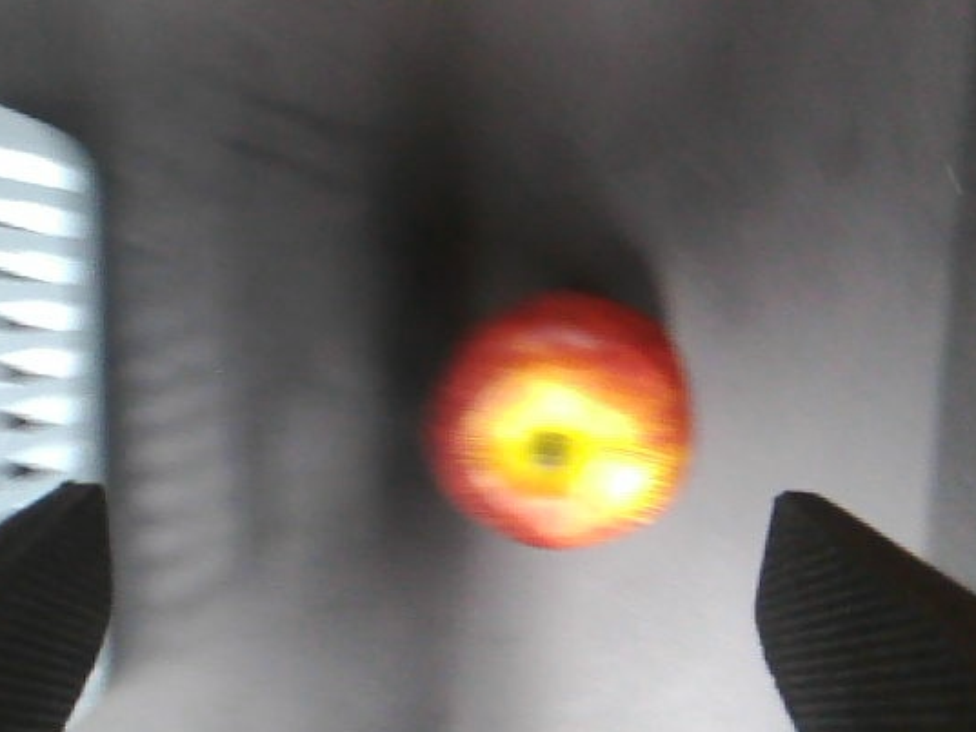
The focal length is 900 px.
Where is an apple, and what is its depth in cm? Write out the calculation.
Pixel: (560, 411)
Opposite edges: (557, 293), (557, 547)
Span in the image = 547 - 293 = 254 px
True span ≈ 6.9 cm
Depth = focal length * true span / span in the image = 900 * 6.9 / 254 = 24.4 cm
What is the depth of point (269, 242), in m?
0.33
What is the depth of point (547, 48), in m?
0.30
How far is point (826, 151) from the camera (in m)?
0.29
